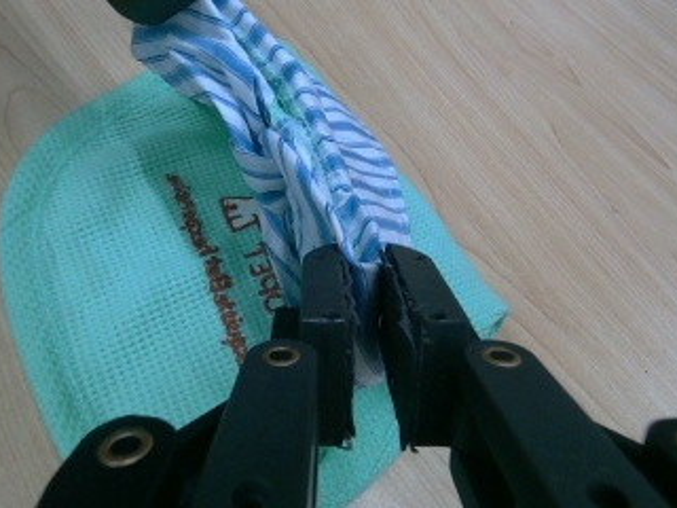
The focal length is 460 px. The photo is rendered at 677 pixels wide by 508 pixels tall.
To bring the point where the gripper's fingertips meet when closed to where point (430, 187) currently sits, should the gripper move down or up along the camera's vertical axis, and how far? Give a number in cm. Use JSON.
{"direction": "up", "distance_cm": 3.7}

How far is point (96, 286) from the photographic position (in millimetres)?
157

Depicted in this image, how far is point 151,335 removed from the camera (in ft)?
0.503

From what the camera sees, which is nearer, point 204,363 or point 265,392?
point 265,392

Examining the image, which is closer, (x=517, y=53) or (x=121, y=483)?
(x=121, y=483)

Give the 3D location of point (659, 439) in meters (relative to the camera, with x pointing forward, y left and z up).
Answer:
(0.054, -0.037, -0.021)

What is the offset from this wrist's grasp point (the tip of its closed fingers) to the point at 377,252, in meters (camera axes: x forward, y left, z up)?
(-0.014, -0.003, 0.007)

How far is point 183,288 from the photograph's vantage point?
0.162 metres

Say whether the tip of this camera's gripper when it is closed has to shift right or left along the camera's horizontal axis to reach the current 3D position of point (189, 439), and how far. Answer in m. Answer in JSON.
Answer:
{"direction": "left", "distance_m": 0.024}

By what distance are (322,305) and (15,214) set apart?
0.143 m

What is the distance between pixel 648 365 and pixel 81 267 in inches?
9.06

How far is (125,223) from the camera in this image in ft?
0.556

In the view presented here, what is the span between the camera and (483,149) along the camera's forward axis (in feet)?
0.777

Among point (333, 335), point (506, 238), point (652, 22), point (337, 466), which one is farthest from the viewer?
point (652, 22)

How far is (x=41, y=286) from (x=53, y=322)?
0.046 feet

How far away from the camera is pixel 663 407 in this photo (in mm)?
191

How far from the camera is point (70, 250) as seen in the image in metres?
0.160

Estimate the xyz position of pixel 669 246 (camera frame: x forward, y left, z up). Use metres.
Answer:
(0.239, -0.168, 0.004)

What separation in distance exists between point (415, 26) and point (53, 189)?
0.707 ft

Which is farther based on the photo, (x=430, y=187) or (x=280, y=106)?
(x=430, y=187)

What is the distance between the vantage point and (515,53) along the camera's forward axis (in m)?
0.286

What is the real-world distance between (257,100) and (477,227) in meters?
0.130

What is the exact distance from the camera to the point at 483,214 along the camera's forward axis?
21.5cm

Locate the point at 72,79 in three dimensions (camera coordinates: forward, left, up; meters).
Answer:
(0.191, 0.114, 0.075)

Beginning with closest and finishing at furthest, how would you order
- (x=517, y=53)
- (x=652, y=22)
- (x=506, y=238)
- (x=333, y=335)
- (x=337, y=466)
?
(x=333, y=335)
(x=337, y=466)
(x=506, y=238)
(x=517, y=53)
(x=652, y=22)

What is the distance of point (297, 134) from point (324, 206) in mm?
23

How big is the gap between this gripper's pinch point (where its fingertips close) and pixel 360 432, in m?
0.066
